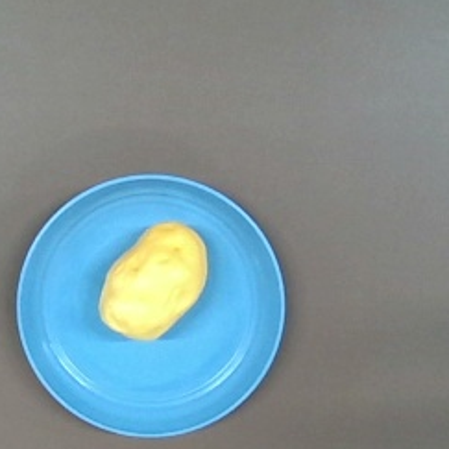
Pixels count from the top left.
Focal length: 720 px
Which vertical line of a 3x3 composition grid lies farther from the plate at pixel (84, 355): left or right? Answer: Right
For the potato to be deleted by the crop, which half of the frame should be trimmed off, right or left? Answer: Left
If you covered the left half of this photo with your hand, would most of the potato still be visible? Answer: No
